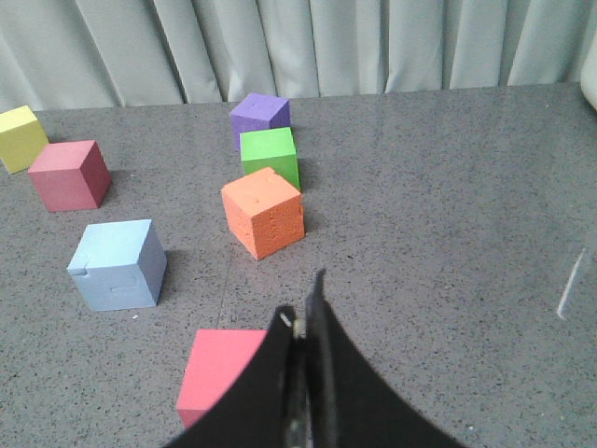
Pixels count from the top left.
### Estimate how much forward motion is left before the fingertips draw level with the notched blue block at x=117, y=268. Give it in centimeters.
Approximately 26.1 centimeters.

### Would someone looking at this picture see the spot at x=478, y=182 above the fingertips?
Yes.

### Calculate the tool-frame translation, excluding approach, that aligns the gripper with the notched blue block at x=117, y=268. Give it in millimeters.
Move the gripper 160 millimeters left and 115 millimeters down.

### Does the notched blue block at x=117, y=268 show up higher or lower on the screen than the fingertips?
The notched blue block at x=117, y=268 is higher in the photo.

